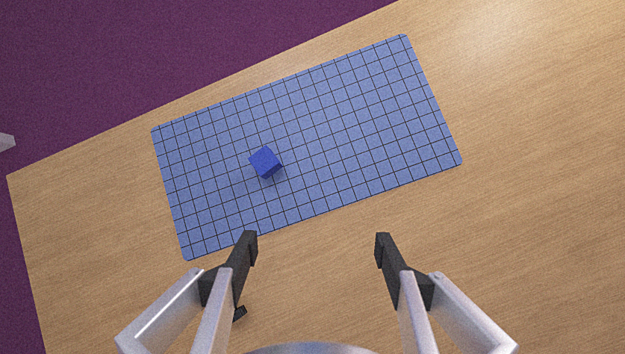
The block at (x=265, y=162): less than 80 cm from camera? (Y/N) -> Y.
Point (x=594, y=119) — depth, in cm? Use a full sentence. -> Along the camera's viewing axis, point (x=594, y=119) is 39.1 cm out.
Tell me which of point (x=25, y=168) and point (x=490, y=183) is more distant from the lens. Use a full sentence. -> For point (x=25, y=168) versus point (x=490, y=183), the deeper object is point (x=25, y=168).
